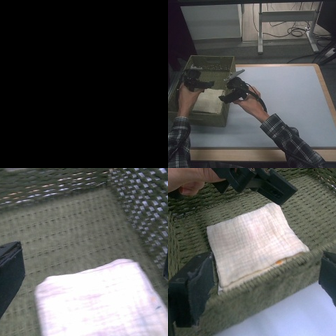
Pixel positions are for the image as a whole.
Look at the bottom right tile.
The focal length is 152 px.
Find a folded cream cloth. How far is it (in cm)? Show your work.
Location: (254, 243)
Opposite edges: (215, 259), (287, 224)
Span in the image = sqrt((287 - 215)^2 + (259 - 224)^2) = 80 px
Actual span ≈ 13.8 cm
Distance = focal length * actual span / span in the image = 152 * 13.8 / 80 = 26.2 cm
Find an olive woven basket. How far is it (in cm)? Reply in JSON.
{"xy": [330, 213], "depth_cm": 31.3}
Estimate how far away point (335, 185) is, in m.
0.345
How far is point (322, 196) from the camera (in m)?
0.344
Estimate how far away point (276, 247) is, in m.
0.247
